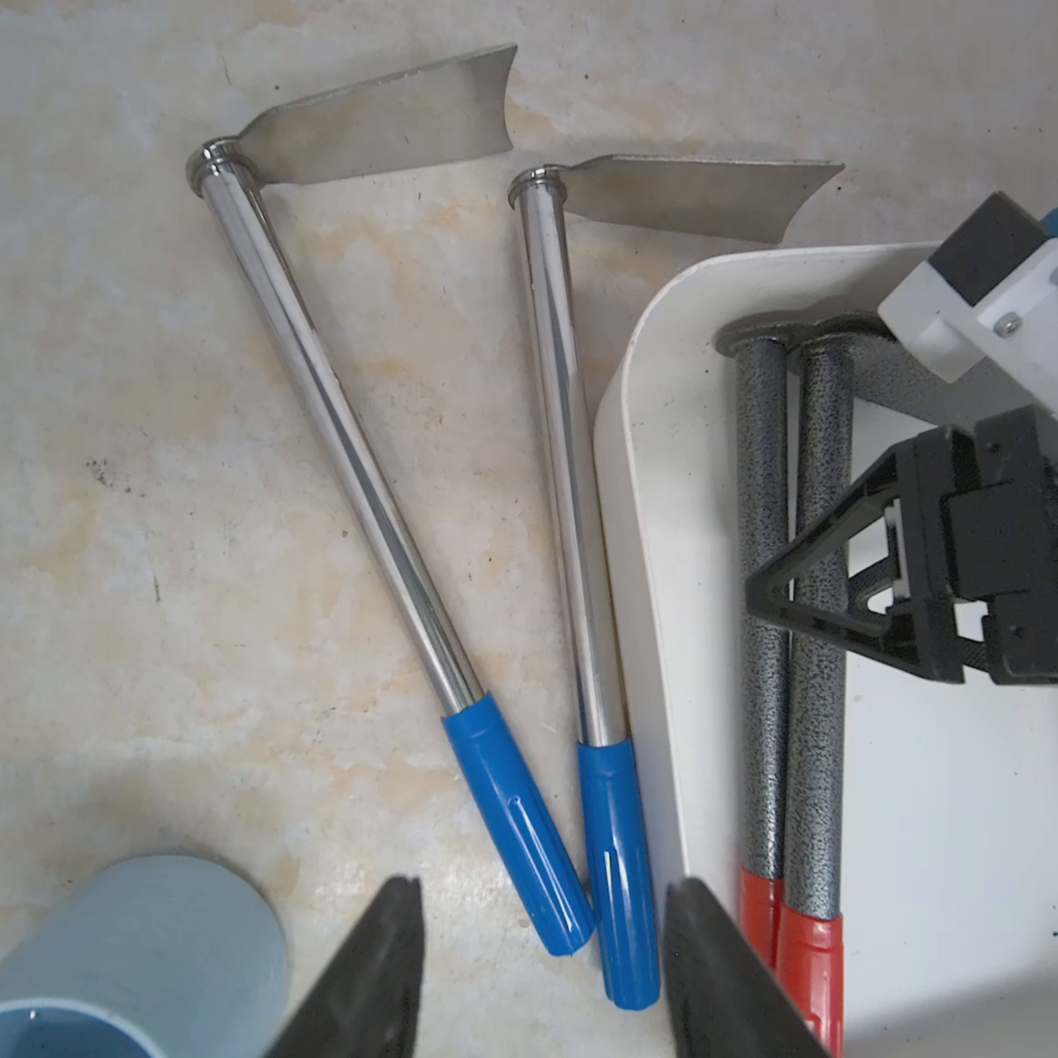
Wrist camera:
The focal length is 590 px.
Which direction, left or right, is a sideways-moving arm going if it passes over the speckled rough-coated shaft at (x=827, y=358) before the blade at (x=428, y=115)?
left
To pass between the blade and the speckled rough-coated shaft without going around either, which side of the speckled rough-coated shaft should the fingers skim past, left or right?
left
Reading the photo row by row from the top, which of the blade or the speckled rough-coated shaft would you reach first?
the blade
Scanning upward from the bottom edge of the image, which of the speckled rough-coated shaft or the blade do you hit first?
the speckled rough-coated shaft
